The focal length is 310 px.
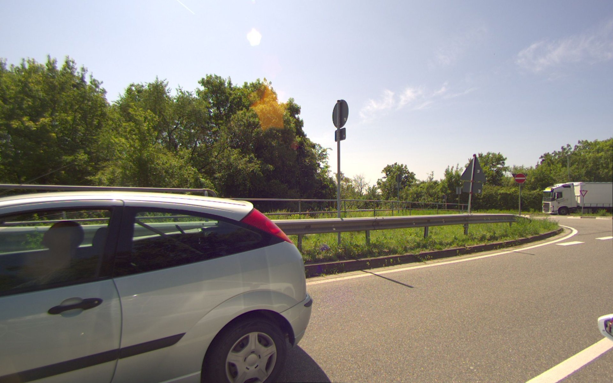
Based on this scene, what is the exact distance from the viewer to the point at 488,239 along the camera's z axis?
30.2ft

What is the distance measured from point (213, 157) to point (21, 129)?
396 inches

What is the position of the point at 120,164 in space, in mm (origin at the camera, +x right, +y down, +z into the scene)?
(-8339, -1240, 13941)

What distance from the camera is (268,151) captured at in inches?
888

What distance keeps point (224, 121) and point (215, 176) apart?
472 centimetres

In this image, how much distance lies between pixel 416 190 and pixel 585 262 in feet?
170

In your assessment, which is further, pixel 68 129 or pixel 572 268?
pixel 68 129

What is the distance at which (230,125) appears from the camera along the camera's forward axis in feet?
75.3

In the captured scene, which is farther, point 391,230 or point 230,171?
point 230,171

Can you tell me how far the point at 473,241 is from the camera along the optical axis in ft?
28.9

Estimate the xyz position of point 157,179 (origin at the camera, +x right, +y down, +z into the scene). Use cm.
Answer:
(-722, -66, 1505)

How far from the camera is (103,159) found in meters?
18.7

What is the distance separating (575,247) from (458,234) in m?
3.17

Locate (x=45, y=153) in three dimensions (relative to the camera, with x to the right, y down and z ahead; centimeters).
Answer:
(-1357, -201, 1620)

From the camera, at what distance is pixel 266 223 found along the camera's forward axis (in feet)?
12.3

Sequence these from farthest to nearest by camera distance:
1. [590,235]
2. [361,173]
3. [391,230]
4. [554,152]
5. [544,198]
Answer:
1. [361,173]
2. [554,152]
3. [544,198]
4. [590,235]
5. [391,230]

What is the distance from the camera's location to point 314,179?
27.7 metres

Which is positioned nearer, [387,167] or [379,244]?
[379,244]

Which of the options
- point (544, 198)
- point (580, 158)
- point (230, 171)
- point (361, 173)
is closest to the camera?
point (230, 171)

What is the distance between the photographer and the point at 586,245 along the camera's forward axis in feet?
30.1

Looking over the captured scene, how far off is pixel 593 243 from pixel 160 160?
17184mm

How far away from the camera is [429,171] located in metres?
61.4

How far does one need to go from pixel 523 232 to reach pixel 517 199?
141ft
